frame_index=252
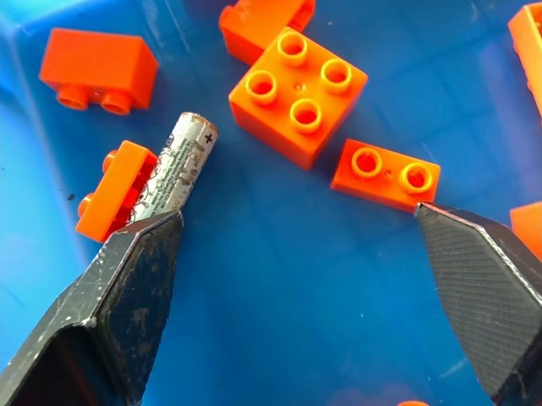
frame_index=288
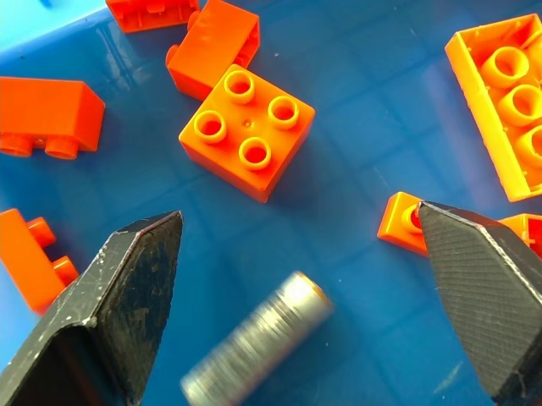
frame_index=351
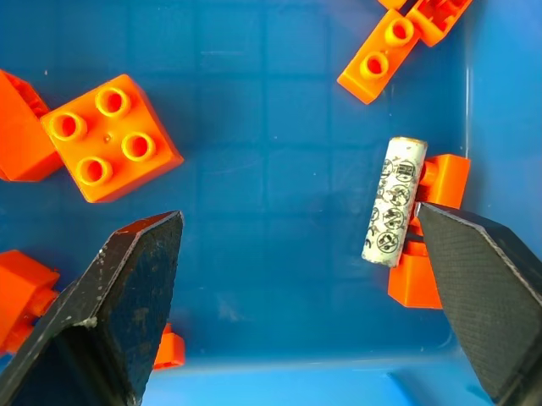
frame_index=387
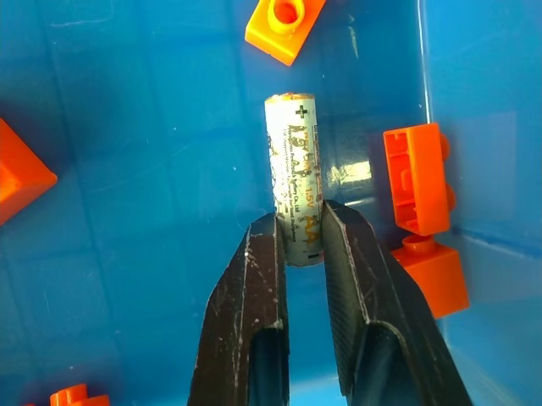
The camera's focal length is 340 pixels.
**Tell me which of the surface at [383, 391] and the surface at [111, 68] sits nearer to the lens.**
Pretty sure it's the surface at [383, 391].

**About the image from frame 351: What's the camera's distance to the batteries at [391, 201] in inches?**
The depth is 5.2 inches.

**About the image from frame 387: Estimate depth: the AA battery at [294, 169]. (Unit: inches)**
Close to 3.7 inches.

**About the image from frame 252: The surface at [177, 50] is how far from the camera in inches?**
About 5.0 inches.

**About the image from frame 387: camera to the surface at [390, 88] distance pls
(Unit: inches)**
About 4.6 inches.

